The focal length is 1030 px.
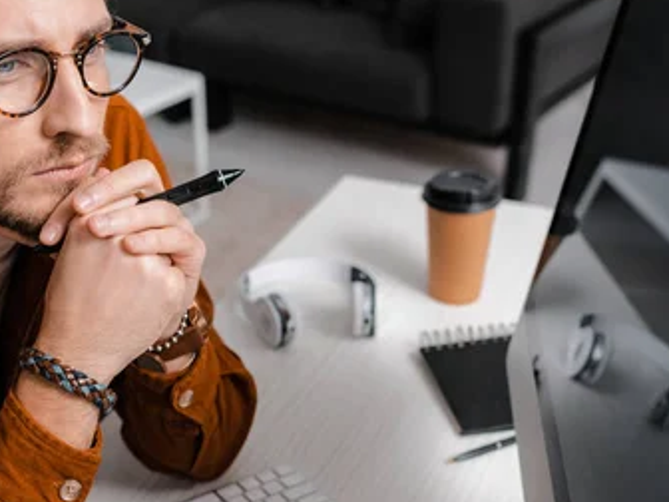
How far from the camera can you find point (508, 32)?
9.42 ft

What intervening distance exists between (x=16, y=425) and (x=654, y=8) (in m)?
0.59

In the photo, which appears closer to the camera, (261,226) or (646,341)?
(646,341)

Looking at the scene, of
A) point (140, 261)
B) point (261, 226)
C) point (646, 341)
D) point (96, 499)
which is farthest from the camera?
point (261, 226)

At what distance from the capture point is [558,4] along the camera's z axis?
3.02 meters

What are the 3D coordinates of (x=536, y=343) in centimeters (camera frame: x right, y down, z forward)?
(19, 9, 98)

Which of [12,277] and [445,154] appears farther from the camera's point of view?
[445,154]

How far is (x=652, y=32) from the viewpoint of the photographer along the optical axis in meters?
0.81

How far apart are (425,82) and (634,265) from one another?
7.65ft

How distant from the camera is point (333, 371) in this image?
1241mm

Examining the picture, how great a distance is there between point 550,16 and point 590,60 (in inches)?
14.5

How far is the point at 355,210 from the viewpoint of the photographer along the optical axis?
1.62 m

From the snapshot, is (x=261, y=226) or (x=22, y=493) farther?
(x=261, y=226)

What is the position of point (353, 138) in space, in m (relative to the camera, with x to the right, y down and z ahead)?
(0.06, -0.38, 3.49)

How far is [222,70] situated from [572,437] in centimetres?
271

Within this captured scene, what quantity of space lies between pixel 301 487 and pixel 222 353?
0.17 meters

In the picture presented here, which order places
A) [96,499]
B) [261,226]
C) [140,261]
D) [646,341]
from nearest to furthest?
[646,341]
[140,261]
[96,499]
[261,226]

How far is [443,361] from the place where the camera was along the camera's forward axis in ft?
4.10

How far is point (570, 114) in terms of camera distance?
3.70 meters

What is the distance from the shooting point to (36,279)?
1031mm

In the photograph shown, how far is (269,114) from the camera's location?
3654mm

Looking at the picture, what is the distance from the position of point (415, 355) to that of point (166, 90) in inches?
66.7

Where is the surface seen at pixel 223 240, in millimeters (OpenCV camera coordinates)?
(-304, -30, 2819)
